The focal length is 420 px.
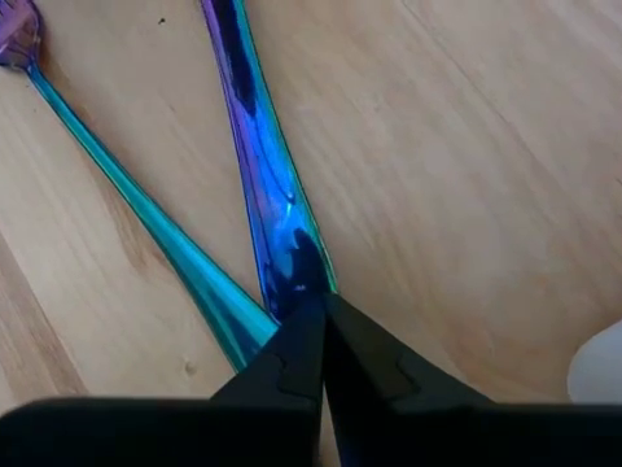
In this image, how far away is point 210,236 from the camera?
0.309 ft

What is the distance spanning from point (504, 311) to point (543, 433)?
57 millimetres

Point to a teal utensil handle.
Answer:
(255, 155)

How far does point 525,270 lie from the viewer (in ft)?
0.29

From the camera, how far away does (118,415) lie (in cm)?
3.3

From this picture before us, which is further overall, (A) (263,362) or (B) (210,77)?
(B) (210,77)

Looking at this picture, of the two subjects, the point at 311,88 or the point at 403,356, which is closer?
the point at 403,356

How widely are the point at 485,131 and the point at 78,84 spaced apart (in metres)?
0.09

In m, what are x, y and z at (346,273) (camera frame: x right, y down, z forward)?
(0.008, 0.009, 0.091)

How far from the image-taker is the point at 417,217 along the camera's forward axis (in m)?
0.09

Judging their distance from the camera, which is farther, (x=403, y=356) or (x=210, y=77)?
(x=210, y=77)

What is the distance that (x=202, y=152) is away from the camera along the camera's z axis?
9.5 cm

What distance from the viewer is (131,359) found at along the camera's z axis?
9.4 cm

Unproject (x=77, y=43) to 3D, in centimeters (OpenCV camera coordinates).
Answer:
(-5.6, -4.5, 9.6)

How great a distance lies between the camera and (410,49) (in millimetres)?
91

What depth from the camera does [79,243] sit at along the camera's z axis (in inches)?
3.74

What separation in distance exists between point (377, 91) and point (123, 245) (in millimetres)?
67

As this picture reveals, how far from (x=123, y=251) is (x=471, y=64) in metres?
0.09
